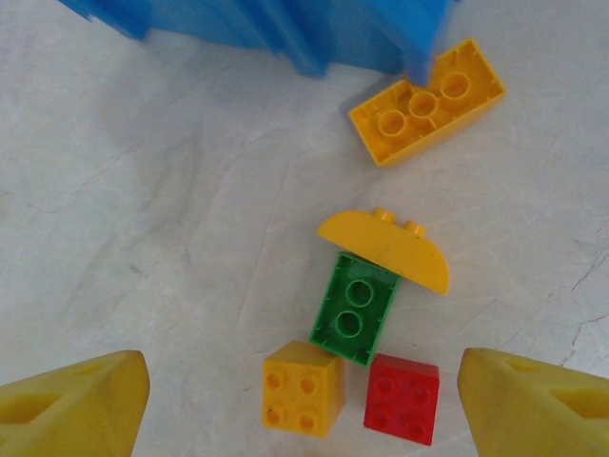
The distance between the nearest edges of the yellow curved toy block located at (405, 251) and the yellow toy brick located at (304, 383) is 5cm.
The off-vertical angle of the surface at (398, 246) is 89 deg.
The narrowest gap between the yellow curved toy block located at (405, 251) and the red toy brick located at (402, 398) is 4cm.
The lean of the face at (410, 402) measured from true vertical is 86 deg.
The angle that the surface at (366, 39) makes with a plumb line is 5 deg.
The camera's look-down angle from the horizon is 71 deg.
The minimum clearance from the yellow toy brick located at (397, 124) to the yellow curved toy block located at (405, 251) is 2cm.
